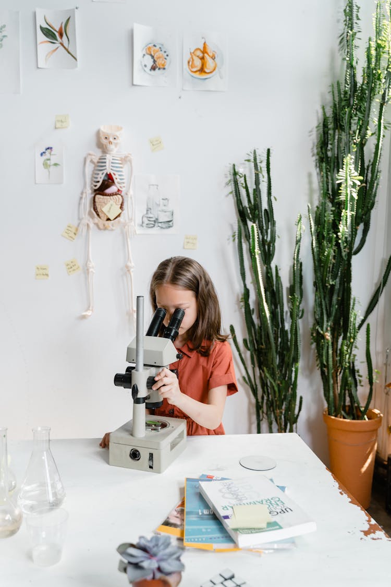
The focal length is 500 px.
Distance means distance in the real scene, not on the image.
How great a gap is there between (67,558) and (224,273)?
1.95 metres

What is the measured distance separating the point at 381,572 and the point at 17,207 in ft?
7.86

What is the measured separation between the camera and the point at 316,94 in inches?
109

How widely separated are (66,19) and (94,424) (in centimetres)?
218

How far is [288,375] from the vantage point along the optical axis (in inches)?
105

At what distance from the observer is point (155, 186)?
107 inches

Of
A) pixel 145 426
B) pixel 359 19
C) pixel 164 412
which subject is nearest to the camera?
pixel 145 426

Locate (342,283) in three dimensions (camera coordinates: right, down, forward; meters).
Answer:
(0.77, -0.05, 2.62)

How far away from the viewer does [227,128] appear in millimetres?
2738

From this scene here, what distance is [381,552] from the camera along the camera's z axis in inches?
40.6

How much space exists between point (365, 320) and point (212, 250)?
37.1 inches

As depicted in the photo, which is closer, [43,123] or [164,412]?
[164,412]

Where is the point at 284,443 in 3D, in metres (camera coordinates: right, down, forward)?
(0.29, 0.49, 1.62)

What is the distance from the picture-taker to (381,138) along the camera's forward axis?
2.54 m

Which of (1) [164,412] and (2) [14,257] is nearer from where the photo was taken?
(1) [164,412]

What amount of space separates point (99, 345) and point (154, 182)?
946mm

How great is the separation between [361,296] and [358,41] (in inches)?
55.3

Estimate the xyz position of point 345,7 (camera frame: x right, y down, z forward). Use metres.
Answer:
(0.81, -1.54, 2.70)

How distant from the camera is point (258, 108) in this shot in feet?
9.00

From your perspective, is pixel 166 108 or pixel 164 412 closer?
pixel 164 412

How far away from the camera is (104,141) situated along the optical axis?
104 inches

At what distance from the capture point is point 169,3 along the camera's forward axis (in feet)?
8.66

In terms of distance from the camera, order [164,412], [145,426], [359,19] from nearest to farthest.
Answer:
[145,426] < [164,412] < [359,19]
